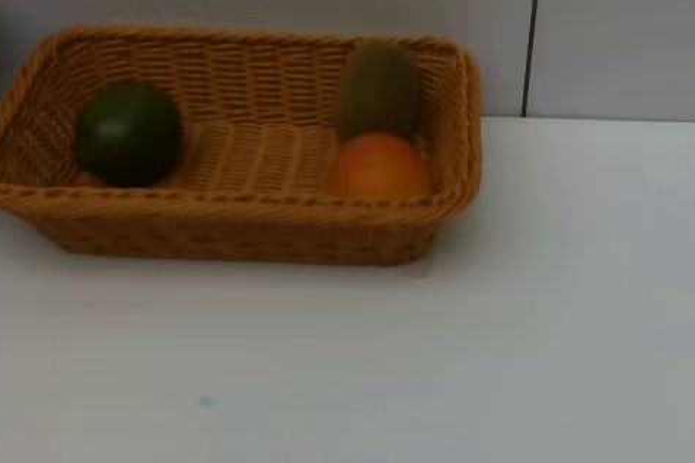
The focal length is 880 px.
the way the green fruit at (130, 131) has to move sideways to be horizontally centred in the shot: right.
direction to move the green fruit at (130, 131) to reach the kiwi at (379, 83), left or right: right
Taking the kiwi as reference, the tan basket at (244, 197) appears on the left side in the photo.
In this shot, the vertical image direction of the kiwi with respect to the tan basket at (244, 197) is up.
